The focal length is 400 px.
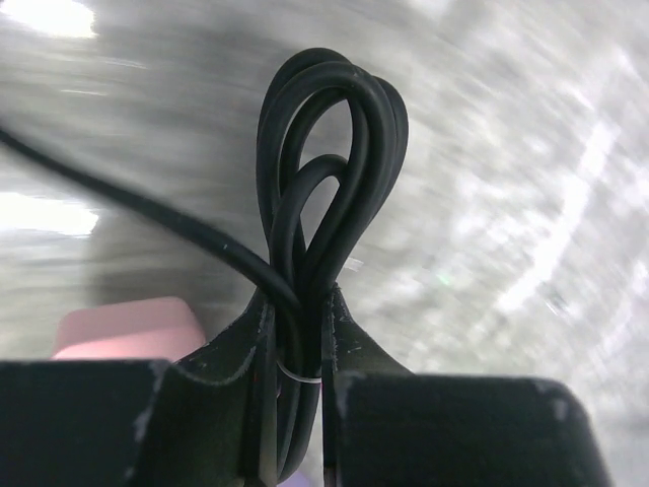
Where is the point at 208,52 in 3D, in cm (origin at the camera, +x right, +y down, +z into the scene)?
(-4.0, -6.7, 13.7)

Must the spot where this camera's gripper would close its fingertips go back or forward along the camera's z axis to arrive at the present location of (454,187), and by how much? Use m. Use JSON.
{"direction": "forward", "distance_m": 0.053}

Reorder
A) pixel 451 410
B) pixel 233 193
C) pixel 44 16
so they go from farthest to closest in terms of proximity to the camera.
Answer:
1. pixel 233 193
2. pixel 44 16
3. pixel 451 410

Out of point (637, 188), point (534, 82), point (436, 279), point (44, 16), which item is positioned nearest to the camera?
point (44, 16)

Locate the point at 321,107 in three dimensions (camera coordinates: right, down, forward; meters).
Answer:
(0.000, -0.042, 0.119)

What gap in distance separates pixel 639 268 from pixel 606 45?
189 mm

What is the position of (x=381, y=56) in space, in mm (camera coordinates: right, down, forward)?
(24, -77, 160)

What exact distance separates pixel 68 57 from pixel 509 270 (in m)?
0.244

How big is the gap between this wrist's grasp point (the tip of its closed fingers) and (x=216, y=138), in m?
0.068

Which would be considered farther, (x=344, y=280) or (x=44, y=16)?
(x=344, y=280)

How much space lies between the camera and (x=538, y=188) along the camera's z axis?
0.740ft

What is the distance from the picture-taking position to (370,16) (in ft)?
0.497

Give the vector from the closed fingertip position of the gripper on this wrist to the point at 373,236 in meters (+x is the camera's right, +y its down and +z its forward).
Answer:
(0.031, -0.022, 0.047)

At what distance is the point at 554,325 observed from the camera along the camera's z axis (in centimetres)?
29.3

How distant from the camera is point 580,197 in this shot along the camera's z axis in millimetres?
243

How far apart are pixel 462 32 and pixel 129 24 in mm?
131

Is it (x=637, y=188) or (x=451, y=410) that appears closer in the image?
(x=451, y=410)

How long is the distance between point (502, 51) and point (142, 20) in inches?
5.93

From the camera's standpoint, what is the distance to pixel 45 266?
0.479ft

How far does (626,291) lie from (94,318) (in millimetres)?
367

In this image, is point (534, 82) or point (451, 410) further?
point (534, 82)

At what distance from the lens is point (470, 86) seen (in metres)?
0.181

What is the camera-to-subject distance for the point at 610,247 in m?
0.278

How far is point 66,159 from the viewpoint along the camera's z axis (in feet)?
0.440

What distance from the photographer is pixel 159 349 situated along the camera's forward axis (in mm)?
165

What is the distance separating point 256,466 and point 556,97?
0.219 meters

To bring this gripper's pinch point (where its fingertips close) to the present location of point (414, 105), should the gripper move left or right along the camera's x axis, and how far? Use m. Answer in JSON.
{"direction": "right", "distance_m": 0.046}
